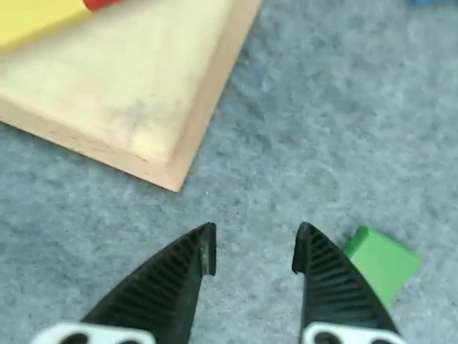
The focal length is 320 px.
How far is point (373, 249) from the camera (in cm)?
15.8
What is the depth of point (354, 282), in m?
0.092
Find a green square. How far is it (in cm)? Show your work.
Pixel: (385, 263)
Edges: (350, 240), (404, 283)
Apparent span = sqrt((404 - 350)^2 + (283 - 240)^2) = 69 px
Physical span ≈ 3.4 cm
Distance = focal length * physical span / apparent span = 320 * 3.4 / 69 = 15.8 cm
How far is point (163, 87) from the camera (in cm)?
14.3
